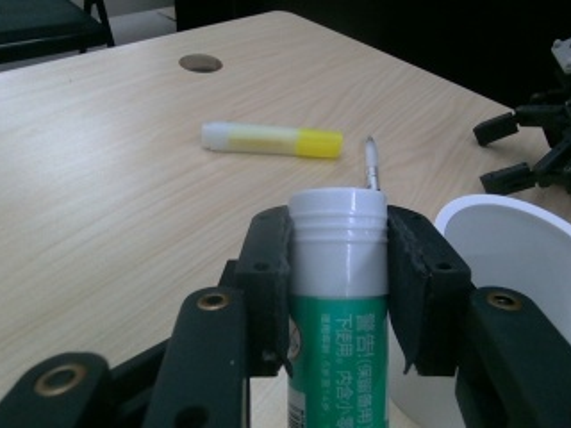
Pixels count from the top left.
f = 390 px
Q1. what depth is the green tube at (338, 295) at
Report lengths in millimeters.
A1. It's about 87 millimetres away.

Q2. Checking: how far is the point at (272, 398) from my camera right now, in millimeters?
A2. Around 201 millimetres.

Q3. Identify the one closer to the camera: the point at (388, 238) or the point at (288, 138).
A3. That would be the point at (388, 238).

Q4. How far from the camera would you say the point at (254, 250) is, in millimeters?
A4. The depth is 81 millimetres.

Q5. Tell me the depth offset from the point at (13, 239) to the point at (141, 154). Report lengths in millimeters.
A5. Estimated 76 millimetres.

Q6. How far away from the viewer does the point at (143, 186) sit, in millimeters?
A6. Estimated at 299 millimetres.

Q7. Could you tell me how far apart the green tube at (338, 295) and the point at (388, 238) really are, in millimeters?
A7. Estimated: 20 millimetres.

